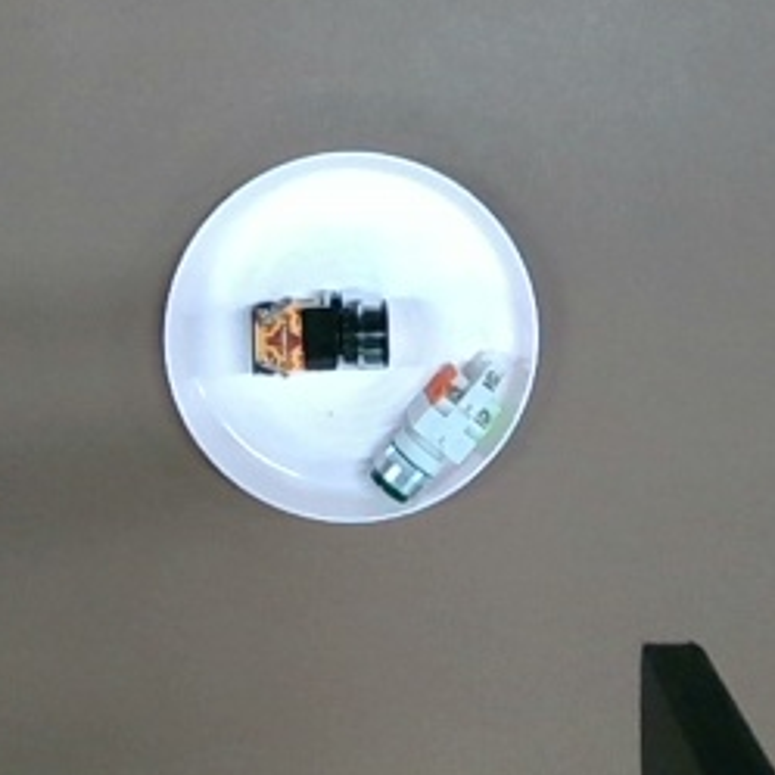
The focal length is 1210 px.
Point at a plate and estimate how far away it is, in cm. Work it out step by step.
Pixel: (362, 225)
Endpoints: (166, 337), (536, 337)
Apparent size = 536 − 166 = 370 px
Physical size ≈ 18.4 cm
Depth = focal length × physical size / apparent size = 1210 × 18.4 / 370 = 60.2 cm
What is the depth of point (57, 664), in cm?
61.9
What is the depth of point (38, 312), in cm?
60.6
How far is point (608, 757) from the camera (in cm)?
63.2
